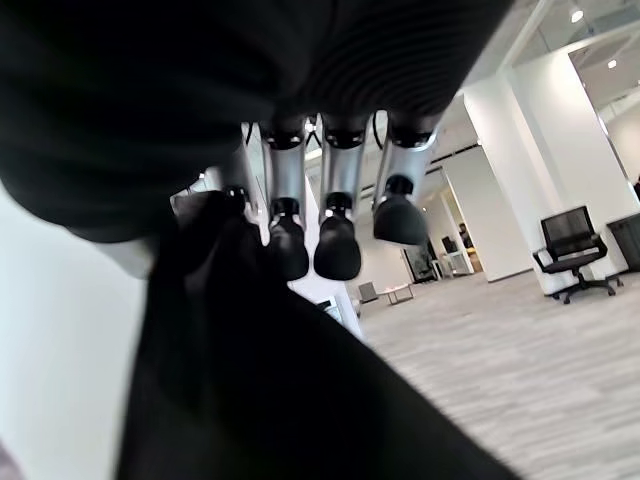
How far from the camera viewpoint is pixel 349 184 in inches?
4.53

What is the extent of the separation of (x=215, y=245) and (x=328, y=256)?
0.125 feet

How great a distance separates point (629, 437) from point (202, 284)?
5.360ft

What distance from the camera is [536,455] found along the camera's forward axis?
1.175 meters

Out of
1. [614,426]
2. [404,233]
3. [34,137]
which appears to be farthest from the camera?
[614,426]

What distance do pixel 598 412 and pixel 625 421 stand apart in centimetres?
11.9

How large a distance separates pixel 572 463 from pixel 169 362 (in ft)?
5.048

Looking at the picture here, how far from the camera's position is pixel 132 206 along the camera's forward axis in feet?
0.230

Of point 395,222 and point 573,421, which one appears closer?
point 395,222

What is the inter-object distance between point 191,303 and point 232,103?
1.67 inches

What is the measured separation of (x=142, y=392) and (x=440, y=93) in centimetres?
9.3

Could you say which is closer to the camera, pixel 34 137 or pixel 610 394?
pixel 34 137

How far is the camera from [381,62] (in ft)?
0.222

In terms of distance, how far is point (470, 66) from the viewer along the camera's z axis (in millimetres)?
74

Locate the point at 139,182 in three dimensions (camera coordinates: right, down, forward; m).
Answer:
(-0.034, -0.015, 0.066)

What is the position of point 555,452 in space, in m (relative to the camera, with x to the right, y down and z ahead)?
(0.915, 0.720, 1.148)

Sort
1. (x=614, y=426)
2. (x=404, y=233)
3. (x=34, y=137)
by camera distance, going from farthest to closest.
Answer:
(x=614, y=426)
(x=404, y=233)
(x=34, y=137)

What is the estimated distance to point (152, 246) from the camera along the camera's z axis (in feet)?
0.273

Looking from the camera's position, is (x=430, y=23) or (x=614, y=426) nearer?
(x=430, y=23)

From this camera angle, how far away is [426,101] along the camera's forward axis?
0.079m

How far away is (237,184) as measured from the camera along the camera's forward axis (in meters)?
0.108

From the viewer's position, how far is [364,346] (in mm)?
69

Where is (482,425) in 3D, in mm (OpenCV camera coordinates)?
(833, 798, 1490)
